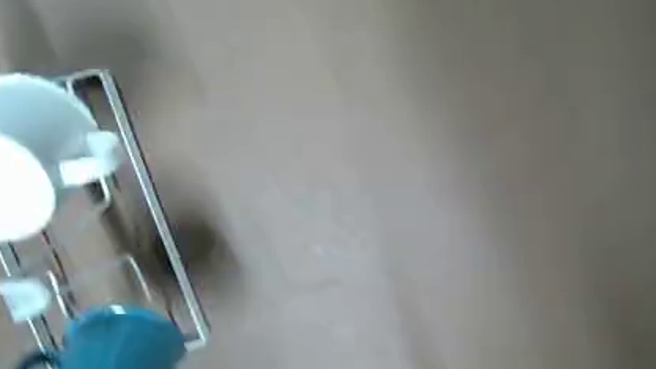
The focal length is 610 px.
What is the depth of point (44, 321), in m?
0.49
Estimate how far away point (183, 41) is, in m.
0.45
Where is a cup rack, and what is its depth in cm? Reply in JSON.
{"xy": [93, 85], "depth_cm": 45.3}
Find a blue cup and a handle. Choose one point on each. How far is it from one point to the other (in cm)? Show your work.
Blue cup: at (114, 368), depth ≈ 35.8 cm
Handle: at (99, 160), depth ≈ 33.7 cm
Offset across the image ≈ 12.0 cm
Depth offset = 35.8 − 33.7 = 2.1 cm
Total distance = √(offset across the image² + depth offset²) = √(12.0² + 2.1²) = 12.2 cm
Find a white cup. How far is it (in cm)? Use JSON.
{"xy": [24, 142], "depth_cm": 31.3}
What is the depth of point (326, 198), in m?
0.48
